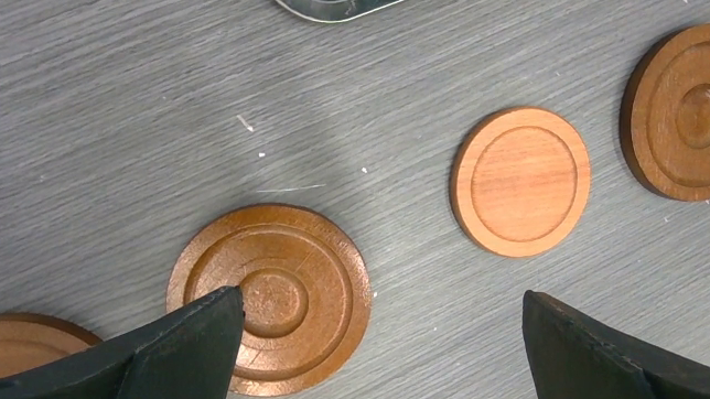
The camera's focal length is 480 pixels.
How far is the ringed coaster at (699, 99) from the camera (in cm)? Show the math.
True span ≈ 10.6 cm
Edges: (697, 27), (697, 200)
Apparent span = 200 − 27 = 173 px
Depth = focal length × true span ÷ apparent span = 480 × 10.6 ÷ 173 = 29.4 cm
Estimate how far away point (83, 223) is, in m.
0.24
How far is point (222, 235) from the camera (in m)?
0.25
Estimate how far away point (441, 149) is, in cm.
27.5
